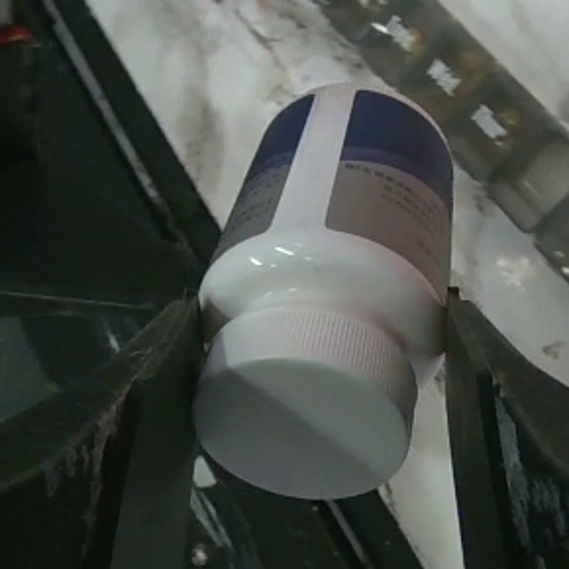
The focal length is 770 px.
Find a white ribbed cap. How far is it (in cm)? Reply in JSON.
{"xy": [307, 393], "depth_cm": 12.7}
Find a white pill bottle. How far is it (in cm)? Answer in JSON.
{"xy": [324, 285], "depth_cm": 13.5}
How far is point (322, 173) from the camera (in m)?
0.155
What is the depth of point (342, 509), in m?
0.368
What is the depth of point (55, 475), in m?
0.072
